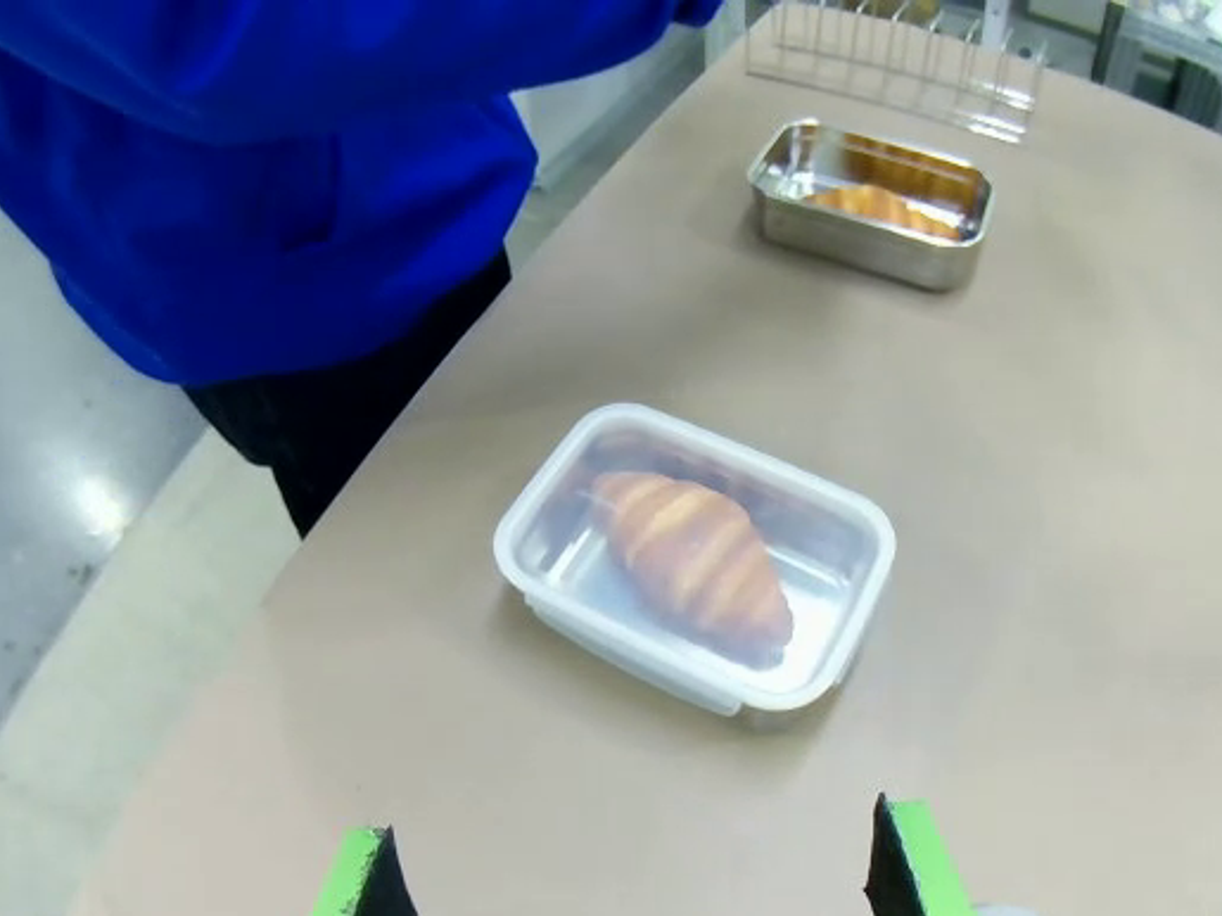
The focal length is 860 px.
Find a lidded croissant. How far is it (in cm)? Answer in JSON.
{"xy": [689, 558], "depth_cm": 45.9}
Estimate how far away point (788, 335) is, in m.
0.589
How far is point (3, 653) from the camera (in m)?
1.585
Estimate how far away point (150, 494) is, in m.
1.754
